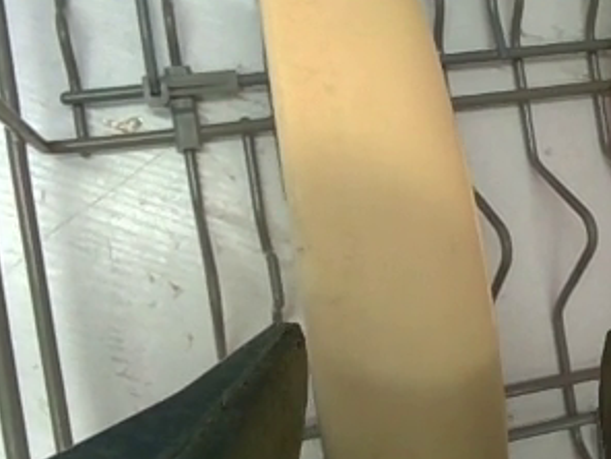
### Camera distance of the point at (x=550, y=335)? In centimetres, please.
31.0 cm

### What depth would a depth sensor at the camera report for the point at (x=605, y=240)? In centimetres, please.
31.5 cm

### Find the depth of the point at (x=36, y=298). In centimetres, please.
28.2 cm

